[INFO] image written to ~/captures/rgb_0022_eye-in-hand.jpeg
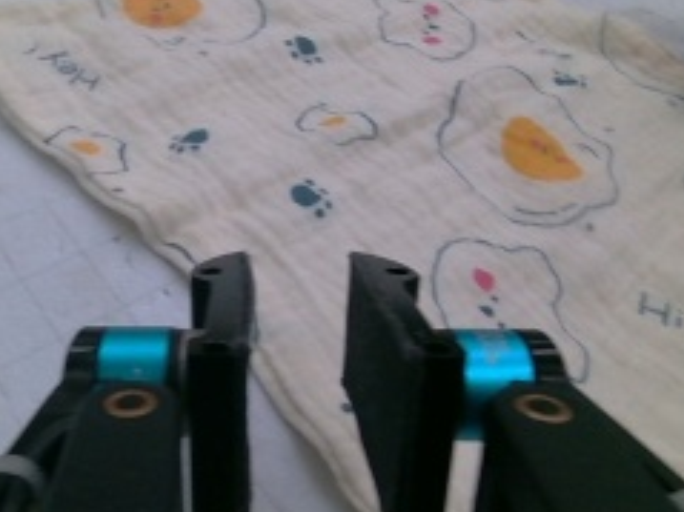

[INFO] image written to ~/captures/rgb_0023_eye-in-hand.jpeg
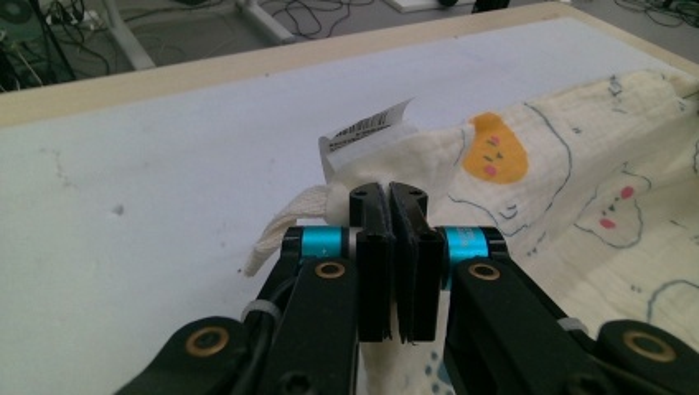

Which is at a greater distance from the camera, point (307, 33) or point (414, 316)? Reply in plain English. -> Point (307, 33) is further.
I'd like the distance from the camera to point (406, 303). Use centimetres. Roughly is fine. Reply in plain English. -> It's roughly 8 centimeters from the lens.
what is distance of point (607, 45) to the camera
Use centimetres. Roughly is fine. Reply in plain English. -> Maybe 39 centimeters.
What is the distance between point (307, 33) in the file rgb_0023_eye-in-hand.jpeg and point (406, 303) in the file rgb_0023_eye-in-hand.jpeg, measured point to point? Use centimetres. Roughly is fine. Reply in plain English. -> roughly 185 centimeters
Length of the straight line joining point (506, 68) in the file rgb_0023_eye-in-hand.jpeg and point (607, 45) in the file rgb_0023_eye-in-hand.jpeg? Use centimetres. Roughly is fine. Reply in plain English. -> Around 16 centimeters, point to point.
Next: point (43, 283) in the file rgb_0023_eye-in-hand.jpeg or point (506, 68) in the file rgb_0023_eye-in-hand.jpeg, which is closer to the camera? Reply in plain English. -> Point (43, 283) in the file rgb_0023_eye-in-hand.jpeg is nearer the lens.
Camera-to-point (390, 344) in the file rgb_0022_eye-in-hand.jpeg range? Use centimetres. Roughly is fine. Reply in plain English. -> About 9 centimeters.
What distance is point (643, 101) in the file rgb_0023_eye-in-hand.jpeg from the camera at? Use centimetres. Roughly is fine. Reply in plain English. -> It's roughly 19 centimeters from the lens.
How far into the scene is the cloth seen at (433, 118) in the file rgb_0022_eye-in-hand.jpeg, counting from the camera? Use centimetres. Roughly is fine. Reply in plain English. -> It's about 27 centimeters away.
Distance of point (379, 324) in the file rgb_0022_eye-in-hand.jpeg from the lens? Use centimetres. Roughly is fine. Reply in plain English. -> I'd estimate 9 centimeters.
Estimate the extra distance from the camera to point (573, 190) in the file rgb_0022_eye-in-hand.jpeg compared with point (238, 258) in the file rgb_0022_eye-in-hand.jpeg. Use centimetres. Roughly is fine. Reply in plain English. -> 15 centimeters farther.
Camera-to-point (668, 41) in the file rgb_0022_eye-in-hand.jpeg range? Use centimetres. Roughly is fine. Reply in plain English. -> 37 centimeters from the camera.
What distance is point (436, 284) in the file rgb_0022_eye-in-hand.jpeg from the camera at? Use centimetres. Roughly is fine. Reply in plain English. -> Its depth is about 21 centimeters.
